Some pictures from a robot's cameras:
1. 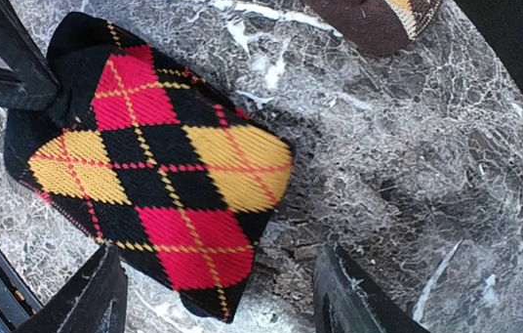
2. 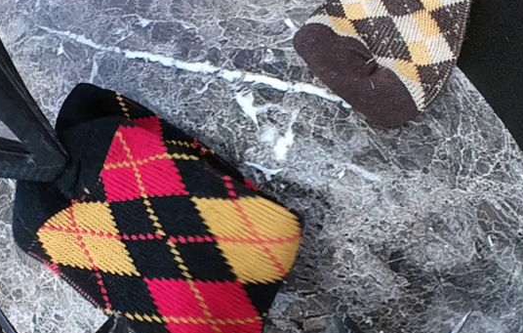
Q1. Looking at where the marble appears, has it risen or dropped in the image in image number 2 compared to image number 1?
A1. Dropped.

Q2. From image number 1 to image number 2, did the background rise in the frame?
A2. No.

